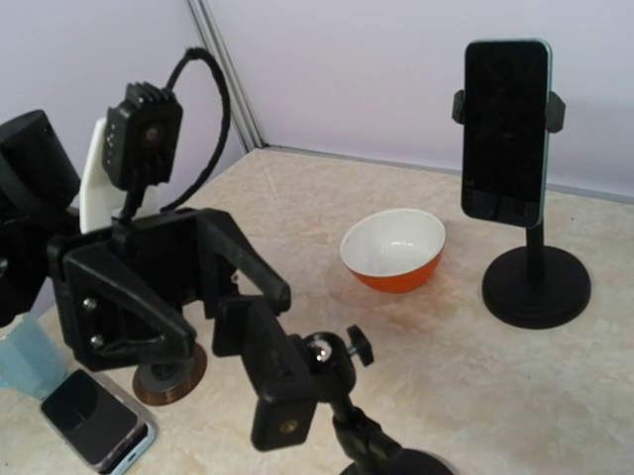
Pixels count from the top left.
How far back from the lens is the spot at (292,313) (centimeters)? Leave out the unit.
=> 58.6
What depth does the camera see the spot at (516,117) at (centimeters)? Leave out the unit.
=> 36.2
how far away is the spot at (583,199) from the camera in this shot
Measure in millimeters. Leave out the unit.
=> 591
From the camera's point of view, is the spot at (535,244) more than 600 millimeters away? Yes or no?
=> No.
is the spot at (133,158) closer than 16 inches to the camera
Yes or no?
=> Yes.
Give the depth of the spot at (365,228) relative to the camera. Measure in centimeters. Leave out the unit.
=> 59.2
